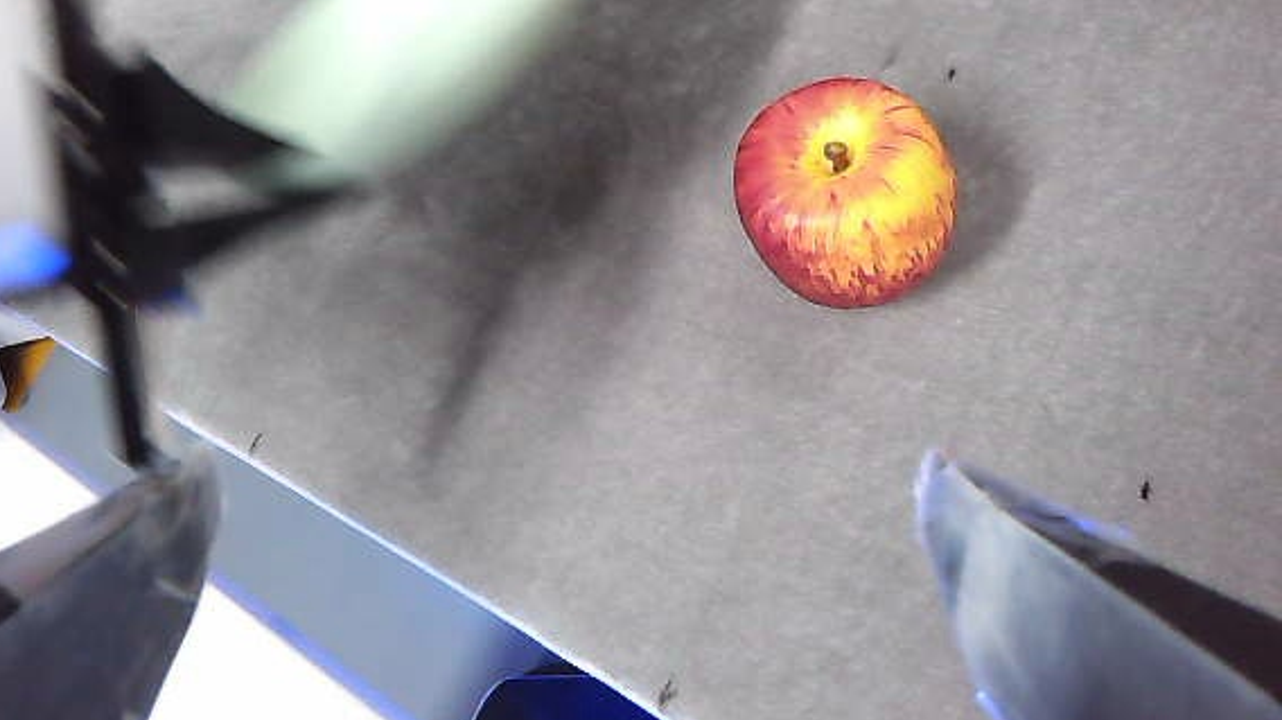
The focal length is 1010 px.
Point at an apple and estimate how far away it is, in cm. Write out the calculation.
Location: (843, 163)
Endpoints: (806, 86), (886, 299)
Size in the image = sqrt((886 - 806)^2 + (299 - 86)^2) = 228 px
Actual size ≈ 7.5 cm
Distance = focal length * actual size / size in the image = 1010 * 7.5 / 228 = 33.2 cm
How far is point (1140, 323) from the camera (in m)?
0.325
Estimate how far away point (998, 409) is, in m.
0.332
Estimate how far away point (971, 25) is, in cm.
39.2
